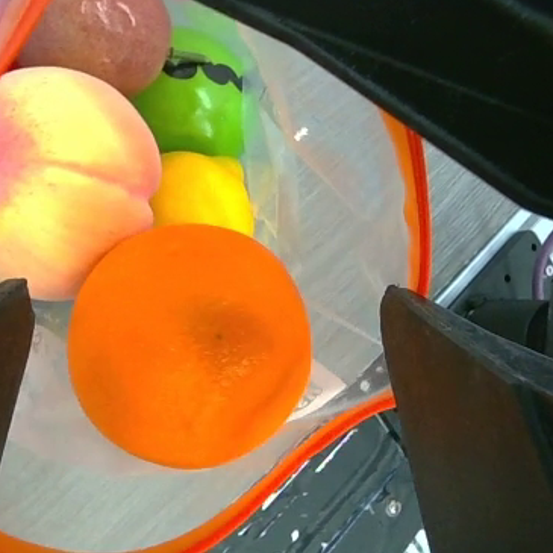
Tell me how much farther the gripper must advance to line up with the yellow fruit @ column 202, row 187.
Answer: 4 inches
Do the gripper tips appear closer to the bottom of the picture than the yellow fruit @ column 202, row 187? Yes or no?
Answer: yes
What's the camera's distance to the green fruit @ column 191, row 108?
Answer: 11 inches
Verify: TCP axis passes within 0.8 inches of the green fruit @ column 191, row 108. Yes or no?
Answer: no
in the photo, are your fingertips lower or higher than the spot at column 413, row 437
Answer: higher
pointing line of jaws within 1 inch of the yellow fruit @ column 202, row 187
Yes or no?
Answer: no
